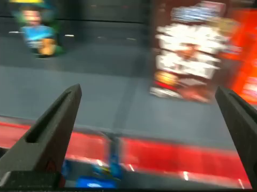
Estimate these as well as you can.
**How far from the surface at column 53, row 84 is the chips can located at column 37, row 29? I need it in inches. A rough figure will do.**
Best guess: 4 inches.

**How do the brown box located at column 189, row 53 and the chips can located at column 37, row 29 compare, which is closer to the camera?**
The brown box is closest.

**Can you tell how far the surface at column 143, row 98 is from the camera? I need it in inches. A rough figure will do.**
Roughly 11 inches.

